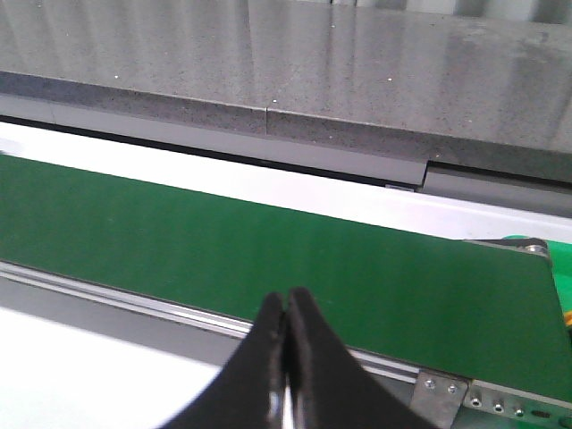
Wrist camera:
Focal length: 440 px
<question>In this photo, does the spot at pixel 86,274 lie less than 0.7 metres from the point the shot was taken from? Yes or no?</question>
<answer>yes</answer>
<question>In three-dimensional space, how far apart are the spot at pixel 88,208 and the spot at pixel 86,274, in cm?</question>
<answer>9.7 centimetres</answer>
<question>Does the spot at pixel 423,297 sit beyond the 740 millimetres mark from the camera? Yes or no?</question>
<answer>no</answer>
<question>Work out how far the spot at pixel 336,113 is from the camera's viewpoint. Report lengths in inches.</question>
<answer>23.3 inches</answer>
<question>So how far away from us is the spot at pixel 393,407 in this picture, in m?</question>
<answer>0.065 metres</answer>
